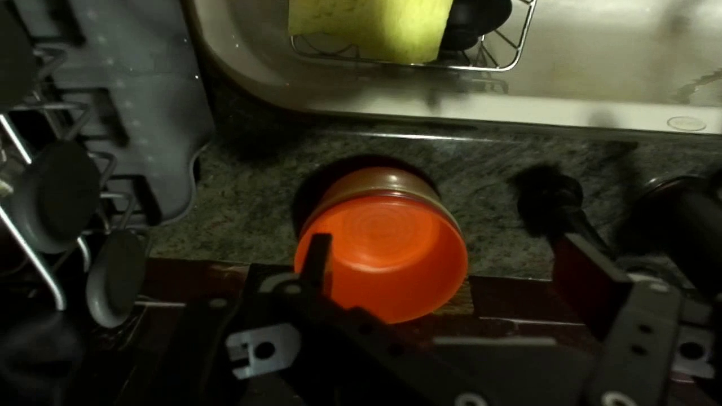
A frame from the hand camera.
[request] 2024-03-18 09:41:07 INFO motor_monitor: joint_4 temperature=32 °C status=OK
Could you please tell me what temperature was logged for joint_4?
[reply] 32 °C
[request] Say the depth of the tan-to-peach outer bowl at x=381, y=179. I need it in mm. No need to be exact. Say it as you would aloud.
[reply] two hundred eighty millimetres
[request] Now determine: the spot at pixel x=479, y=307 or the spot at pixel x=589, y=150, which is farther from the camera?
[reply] the spot at pixel x=479, y=307
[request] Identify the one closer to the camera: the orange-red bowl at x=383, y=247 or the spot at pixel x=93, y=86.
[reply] the spot at pixel x=93, y=86
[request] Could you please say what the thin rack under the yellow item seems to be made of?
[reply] It seems to be made of metal wire.
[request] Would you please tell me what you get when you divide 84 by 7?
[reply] Dividing 84 by 7 gives 12.
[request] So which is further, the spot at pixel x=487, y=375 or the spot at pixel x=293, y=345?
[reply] the spot at pixel x=293, y=345
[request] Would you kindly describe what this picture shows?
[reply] A robot gripper is over a kitchen counter where a bright orange bowl sits between a sink holding a yellow sponge and a dish rack.
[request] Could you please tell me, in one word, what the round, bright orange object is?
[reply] Bowl
